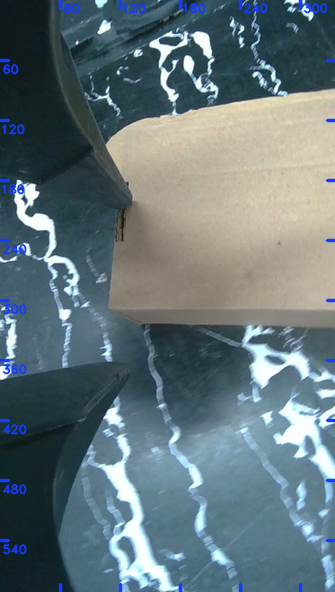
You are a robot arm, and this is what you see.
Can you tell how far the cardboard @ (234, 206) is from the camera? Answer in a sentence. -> Seen from the camera, the cardboard @ (234, 206) lies at a depth of 5.3 inches.
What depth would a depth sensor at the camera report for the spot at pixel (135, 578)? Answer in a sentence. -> From where the picture was taken, the spot at pixel (135, 578) is about 6.3 inches away.
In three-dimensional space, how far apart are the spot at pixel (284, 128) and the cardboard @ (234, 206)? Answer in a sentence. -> From the spot at pixel (284, 128) to the cardboard @ (234, 206) it is 1.5 inches.
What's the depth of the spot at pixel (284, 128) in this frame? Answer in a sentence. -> The depth at the spot at pixel (284, 128) is 5.3 inches.
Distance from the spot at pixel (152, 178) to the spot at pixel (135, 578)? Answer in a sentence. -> Between the spot at pixel (135, 578) and the spot at pixel (152, 178), the distance is 7.7 inches.
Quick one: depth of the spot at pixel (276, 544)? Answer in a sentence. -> The distance from the camera to the spot at pixel (276, 544) is 5.9 inches.
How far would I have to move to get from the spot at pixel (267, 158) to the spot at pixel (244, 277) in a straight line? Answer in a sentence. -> As the crow flies, the spot at pixel (267, 158) to the spot at pixel (244, 277) is 2.0 inches.
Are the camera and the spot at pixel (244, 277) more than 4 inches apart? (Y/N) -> Y
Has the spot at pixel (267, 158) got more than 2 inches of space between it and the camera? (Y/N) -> Y
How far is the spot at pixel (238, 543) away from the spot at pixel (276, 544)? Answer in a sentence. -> The 3D distance between the spot at pixel (238, 543) and the spot at pixel (276, 544) comes to 0.7 inches.
